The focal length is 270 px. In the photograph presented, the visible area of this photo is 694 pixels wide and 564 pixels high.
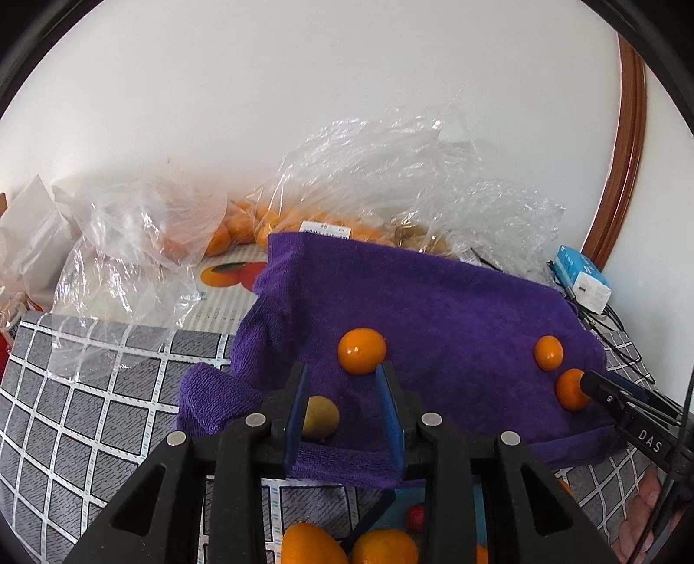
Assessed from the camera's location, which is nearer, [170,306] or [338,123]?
[170,306]

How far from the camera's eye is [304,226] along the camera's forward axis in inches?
11.18

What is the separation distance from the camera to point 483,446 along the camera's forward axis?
0.065 m

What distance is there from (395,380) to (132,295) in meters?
0.215

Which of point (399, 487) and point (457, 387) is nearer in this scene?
point (399, 487)

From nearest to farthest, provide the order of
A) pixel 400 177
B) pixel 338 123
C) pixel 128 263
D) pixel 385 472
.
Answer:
pixel 385 472 < pixel 128 263 < pixel 338 123 < pixel 400 177

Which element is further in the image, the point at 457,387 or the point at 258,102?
the point at 258,102

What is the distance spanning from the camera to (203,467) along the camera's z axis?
0.202ft

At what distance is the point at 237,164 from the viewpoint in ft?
1.033

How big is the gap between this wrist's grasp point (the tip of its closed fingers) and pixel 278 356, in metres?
0.052

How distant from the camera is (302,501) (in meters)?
0.113

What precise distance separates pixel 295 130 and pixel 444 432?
1.193 ft

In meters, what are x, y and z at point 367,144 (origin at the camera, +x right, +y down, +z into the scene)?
(0.029, -0.185, 0.275)

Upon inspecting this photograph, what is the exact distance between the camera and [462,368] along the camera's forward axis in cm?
19.6

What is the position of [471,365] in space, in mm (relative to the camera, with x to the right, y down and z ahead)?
(106, 53, 198)

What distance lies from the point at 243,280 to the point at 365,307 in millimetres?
122

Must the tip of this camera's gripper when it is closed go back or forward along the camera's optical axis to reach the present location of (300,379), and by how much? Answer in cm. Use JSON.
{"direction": "back", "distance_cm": 3.1}

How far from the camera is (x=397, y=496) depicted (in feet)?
0.394

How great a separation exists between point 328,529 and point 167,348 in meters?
0.160

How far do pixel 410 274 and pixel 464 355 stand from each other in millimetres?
98

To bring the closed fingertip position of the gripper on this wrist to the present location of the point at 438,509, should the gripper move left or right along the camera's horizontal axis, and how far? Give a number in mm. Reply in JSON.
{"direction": "right", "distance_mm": 21}

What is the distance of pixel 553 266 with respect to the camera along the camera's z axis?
1.370 ft

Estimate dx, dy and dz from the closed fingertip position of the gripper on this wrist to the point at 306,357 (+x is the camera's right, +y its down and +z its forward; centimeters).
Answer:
(-2.5, 0.4, 5.2)

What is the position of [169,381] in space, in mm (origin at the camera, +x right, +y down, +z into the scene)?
(-118, 54, 148)

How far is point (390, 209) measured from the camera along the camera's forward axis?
32.3 centimetres

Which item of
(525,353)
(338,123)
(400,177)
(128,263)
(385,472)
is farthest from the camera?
(400,177)

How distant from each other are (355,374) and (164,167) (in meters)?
0.390
